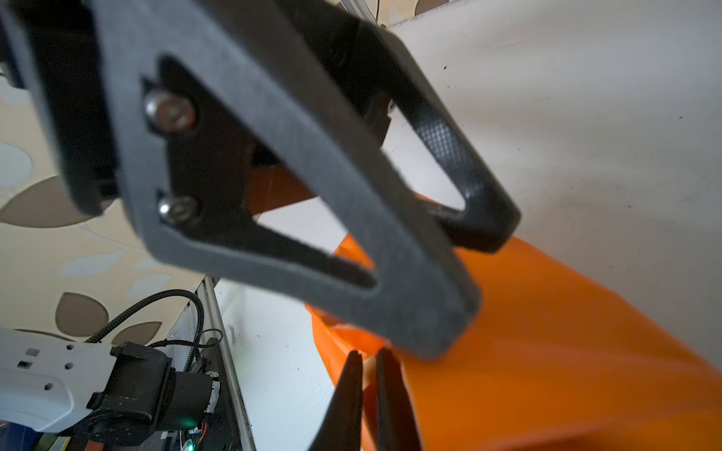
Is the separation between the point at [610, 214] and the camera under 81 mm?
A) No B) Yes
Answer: A
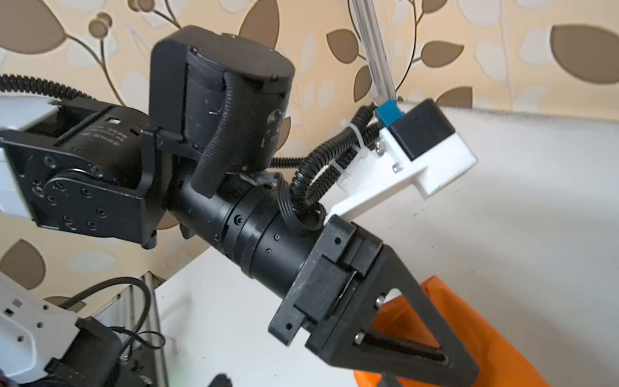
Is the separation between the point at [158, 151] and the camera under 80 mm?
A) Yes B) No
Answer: B
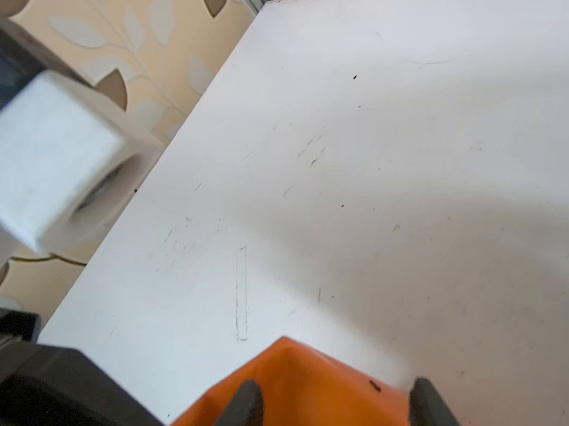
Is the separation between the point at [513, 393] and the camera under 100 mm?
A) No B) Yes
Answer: A
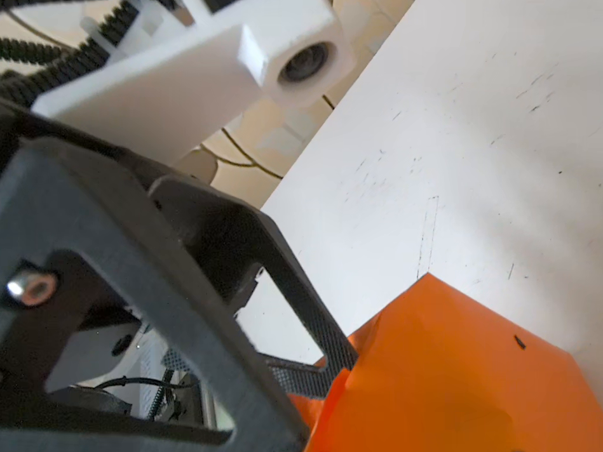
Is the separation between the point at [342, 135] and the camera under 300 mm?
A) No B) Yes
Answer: A
